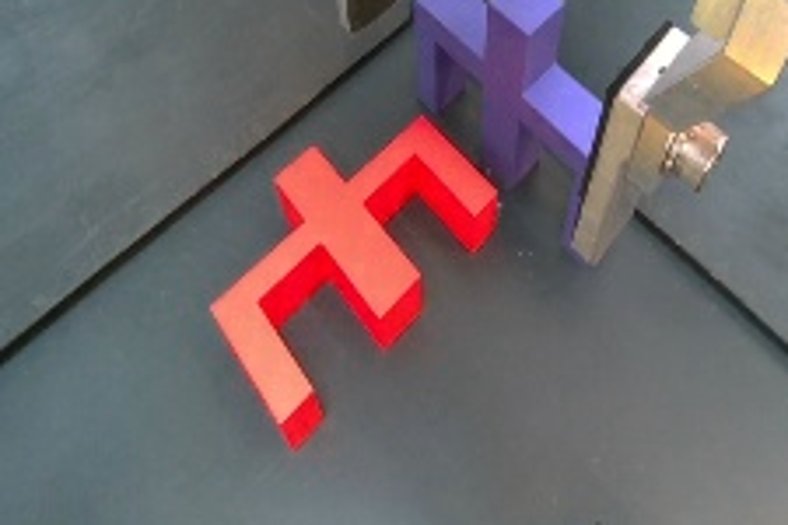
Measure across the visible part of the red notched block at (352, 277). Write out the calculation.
Physical size ≈ 9.5 cm
Edge pixels: (287, 219), (404, 324)
Apparent size = √((404 − 287)² + (324 − 219)²) = 157 px
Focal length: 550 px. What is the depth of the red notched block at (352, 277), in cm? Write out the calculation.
Distance = focal length × physical size / apparent size = 550 × 9.5 / 157 = 33.3 cm
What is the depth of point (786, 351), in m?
0.316
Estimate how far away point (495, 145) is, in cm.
35.7
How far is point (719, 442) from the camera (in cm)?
29.2
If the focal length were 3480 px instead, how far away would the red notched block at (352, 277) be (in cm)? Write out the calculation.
Distance = focal length × physical size / apparent size = 3480 × 9.5 / 157 = 210.6 cm
